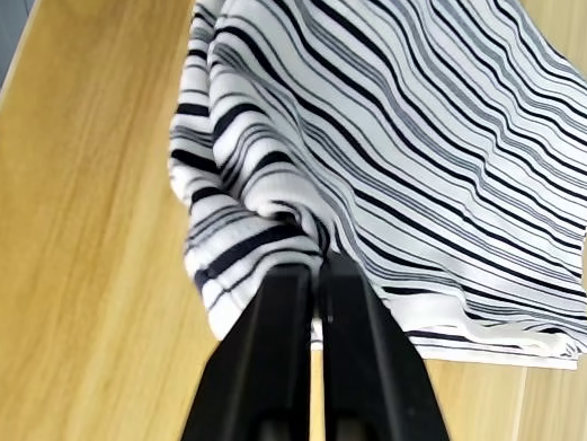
(1) Which of the surface at (338, 159) and the surface at (572, 426) is at the front, depth-wise?
Solution: The surface at (338, 159).
(2) How far do you reckon the surface at (471, 165) is from the surface at (362, 100)?
Solution: Around 105 mm.
(3) Could you estimate how far the surface at (362, 100) is from the camera?
Solution: Around 175 mm.
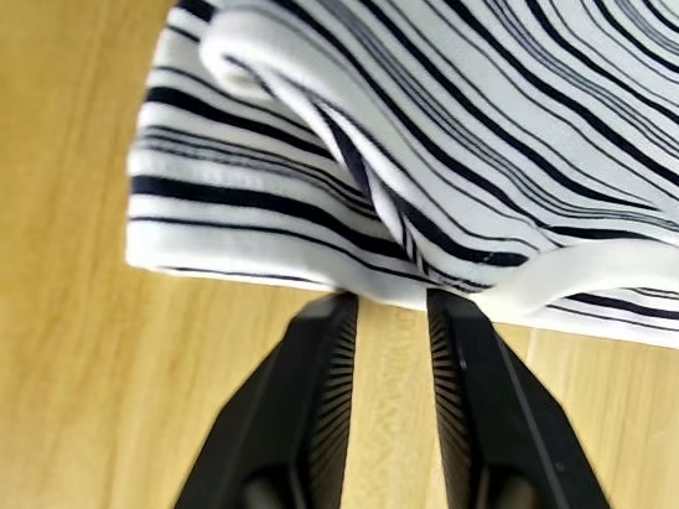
(4) Which of the surface at (496, 130) and the surface at (563, 352) is at the front, depth-wise?
Solution: The surface at (496, 130).
(5) How far do you reckon the surface at (563, 352) is from the surface at (395, 502)?
Solution: Around 83 mm.
(6) Could you estimate how far the surface at (237, 124) is from the camera?
Solution: Around 90 mm.
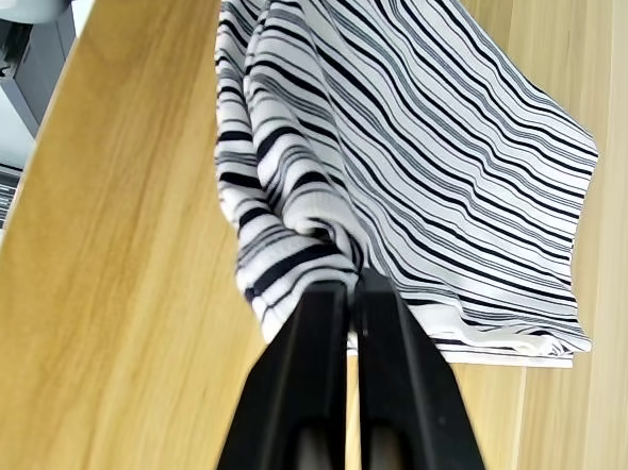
(7) Which of the surface at (406, 349) and the surface at (426, 64) is at the front, depth-wise?
Solution: The surface at (406, 349).
(8) How far do you reckon the surface at (433, 294) is from the surface at (522, 335)?
Solution: Around 109 mm.
(9) Could you estimate how far the surface at (433, 31) is from the camera?
Solution: Around 222 mm.
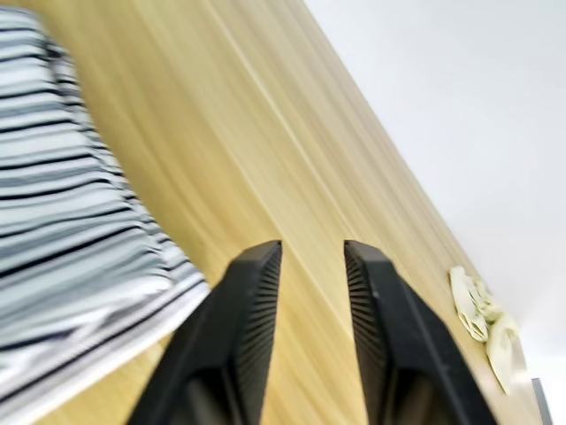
(10) Which of the surface at (546, 274) and the surface at (326, 409) is at the front, depth-wise?
Solution: The surface at (326, 409).
(11) How far do you reckon the surface at (326, 409) is from the surface at (546, 274)?
Solution: Around 644 mm.
(12) Could you estimate how far the surface at (244, 370) is from the camera?
Solution: Around 63 mm.
